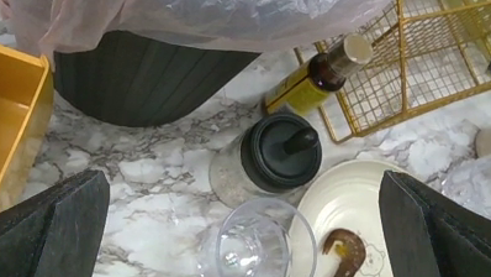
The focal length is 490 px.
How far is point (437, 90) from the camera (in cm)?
61.4
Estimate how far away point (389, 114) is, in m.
0.57
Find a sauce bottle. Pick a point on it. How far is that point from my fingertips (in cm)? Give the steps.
Where the fingertips would meet: pixel (242, 183), depth ≈ 14.9 cm
Sauce bottle: pixel (322, 76), depth ≈ 41.1 cm
Ahead = object depth − fingertip depth = 41.1 − 14.9 = 26.2 cm
Right of the fingertips ≈ 5.6 cm
Down from the fingertips ≈ -5.8 cm
Total distance = √(ahead² + right² + down²) = √(26.2² + 5.6² + (-5.8)²) = 27.4 cm
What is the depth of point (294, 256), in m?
0.44
